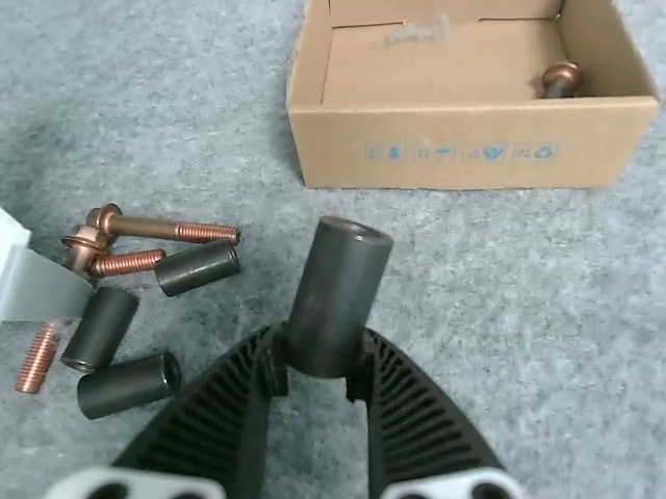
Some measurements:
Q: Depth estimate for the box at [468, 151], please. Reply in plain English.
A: The depth is 215 mm.
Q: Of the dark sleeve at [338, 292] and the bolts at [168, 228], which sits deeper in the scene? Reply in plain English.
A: The bolts is more distant.
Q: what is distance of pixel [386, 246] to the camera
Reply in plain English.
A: 115 mm or so.
